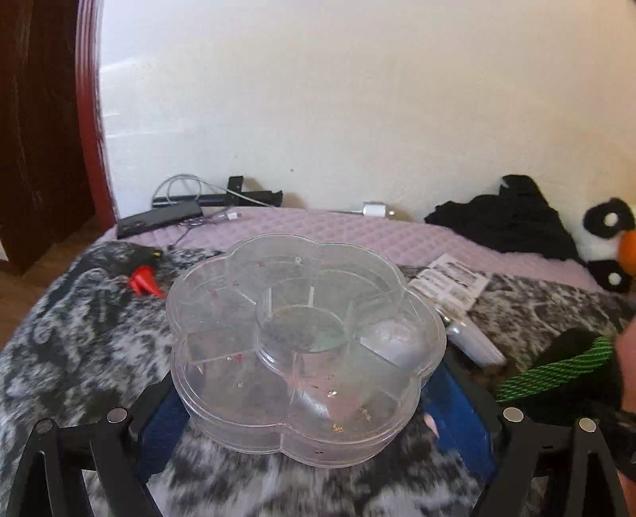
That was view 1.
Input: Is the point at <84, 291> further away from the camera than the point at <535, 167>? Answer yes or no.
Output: no
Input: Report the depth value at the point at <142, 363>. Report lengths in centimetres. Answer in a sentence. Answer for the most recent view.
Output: I'd say 22.0 centimeters.
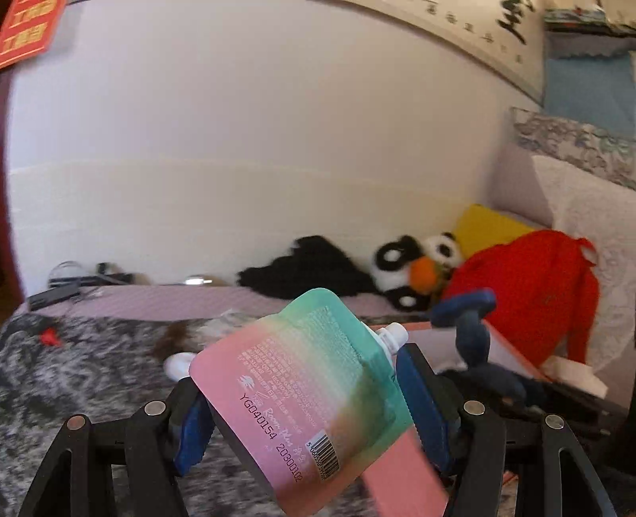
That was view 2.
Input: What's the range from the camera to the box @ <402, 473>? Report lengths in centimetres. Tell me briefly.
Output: 25.7 centimeters from the camera.
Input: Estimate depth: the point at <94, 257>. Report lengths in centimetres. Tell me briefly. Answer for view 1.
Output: 33.9 centimeters.
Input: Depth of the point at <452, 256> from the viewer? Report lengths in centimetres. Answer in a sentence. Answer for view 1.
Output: Its depth is about 42.9 centimeters.
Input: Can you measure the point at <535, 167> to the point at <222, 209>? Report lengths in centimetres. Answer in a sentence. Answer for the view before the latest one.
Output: I'd say 71.0 centimeters.
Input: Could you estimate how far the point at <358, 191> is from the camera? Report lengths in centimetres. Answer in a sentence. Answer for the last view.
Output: Its depth is about 79.5 centimeters.
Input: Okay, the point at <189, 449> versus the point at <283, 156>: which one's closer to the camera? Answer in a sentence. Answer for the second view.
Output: The point at <189, 449> is nearer.
